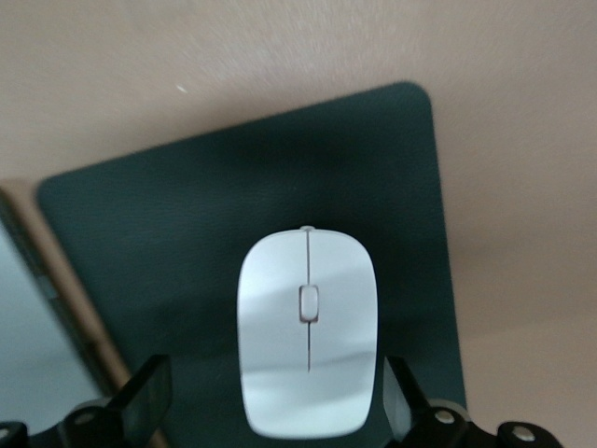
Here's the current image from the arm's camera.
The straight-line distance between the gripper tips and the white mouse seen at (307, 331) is 2.7 centimeters.
